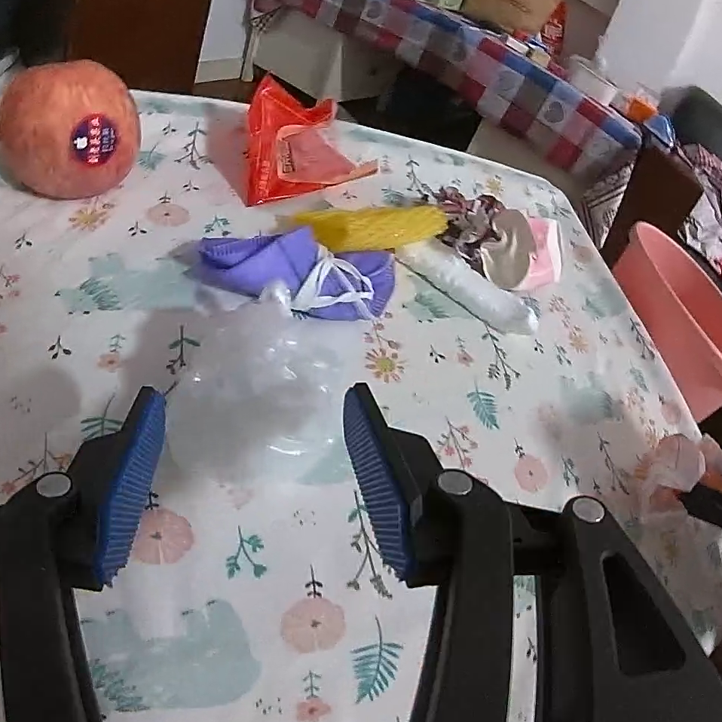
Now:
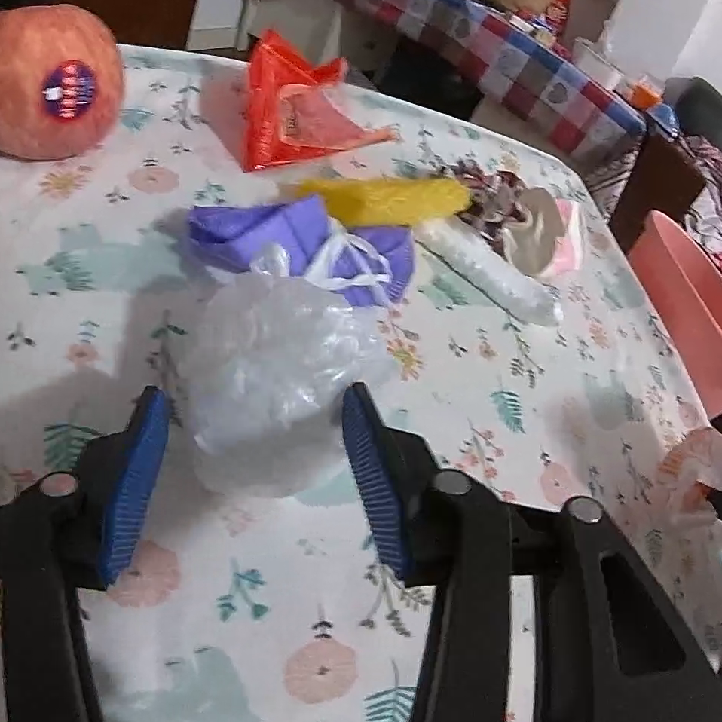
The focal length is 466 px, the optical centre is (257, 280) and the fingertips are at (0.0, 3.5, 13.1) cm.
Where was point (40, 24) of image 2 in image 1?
[67, 81]
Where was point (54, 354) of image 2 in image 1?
[89, 362]
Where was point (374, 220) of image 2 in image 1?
[358, 246]
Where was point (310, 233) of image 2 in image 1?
[301, 259]
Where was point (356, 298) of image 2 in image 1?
[342, 313]
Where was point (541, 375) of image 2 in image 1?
[517, 378]
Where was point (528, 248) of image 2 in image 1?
[504, 265]
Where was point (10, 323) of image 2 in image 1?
[51, 337]
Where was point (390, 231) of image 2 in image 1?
[373, 255]
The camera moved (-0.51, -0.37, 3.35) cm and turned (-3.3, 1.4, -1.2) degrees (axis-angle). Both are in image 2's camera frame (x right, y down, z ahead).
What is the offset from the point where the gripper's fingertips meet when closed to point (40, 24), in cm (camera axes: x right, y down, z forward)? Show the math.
Same point in image 1: (67, 81)
Lens distortion: too large to triangulate
Estimated depth ≈ 15.4 cm
Right of the camera ≈ -8.9 cm
Down from the camera ≈ -10.5 cm
Offset = (right, down, depth) − fingertips = (-8.9, -10.5, 15.4) − (0.0, 3.5, 13.1) = (-8.9, -14.0, 2.3) cm
Between the fingers? no
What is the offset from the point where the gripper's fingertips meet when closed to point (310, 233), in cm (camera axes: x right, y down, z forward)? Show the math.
Same point in image 1: (301, 259)
Lens distortion: small
Without the rotation = (301, 259) rotated by (3.3, -1.4, 1.2) degrees = (290, 233)
Disparity in x = 290 − 310 = -20 px
Pixels from centre = 290 − 257 = 33 px
Depth = (focal length × move right − pixels from centre × move ahead) / disparity = (466 × (-0.51) − 33 × 3.35) / (-20) = (-237.66 − 110.55) / (-20) = -348.21 / (-20) = 17.4 cm
Right of the camera = (x − centre x) × depth / focal length = (310 − 257) × 17.4 / 466 = 2.0 cm
Down from the camera = (y − centre y) × depth / focal length = (233 − 280) × 17.4 / 466 = -1.8 cm
Offset = (right, down, depth) − fingertips = (2.0, -1.8, 17.4) − (0.0, 3.5, 13.1) = (2.0, -5.3, 4.3) cm
Between the fingers? no
